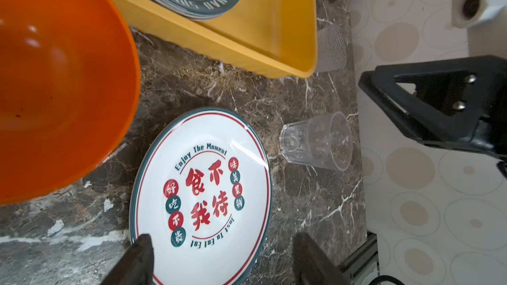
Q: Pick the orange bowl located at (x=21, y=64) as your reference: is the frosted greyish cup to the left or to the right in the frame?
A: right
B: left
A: A
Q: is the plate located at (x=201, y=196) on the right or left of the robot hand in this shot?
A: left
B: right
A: A
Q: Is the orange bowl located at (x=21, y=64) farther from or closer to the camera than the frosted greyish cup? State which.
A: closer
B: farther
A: A
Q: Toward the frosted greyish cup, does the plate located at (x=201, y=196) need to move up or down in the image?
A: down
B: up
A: B
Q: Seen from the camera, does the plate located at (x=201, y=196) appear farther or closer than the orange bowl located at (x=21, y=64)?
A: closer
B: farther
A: B
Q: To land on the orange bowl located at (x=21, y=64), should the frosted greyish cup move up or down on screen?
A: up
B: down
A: A
